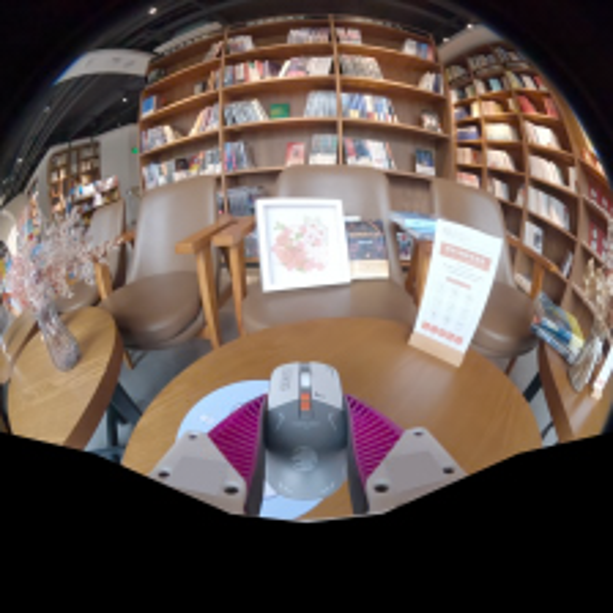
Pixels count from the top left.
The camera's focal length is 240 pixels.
Q1. Looking at the picture, what's the actual width of the framed picture card at x=302, y=242?
A1. 27.8cm

Q2. nearer the camera? the mouse or the propped sign card at x=463, y=261
A2. the mouse

